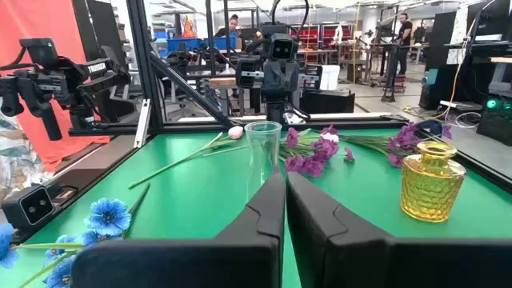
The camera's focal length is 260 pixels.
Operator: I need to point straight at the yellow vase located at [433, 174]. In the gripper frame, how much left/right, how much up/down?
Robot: In the tool frame, pointing the fingers straight at the yellow vase located at [433, 174] calls for a shift of 21.6 centimeters to the right and 9.9 centimeters down.
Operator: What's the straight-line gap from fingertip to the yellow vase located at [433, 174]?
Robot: The fingertips are 30.9 centimeters from the yellow vase located at [433, 174].
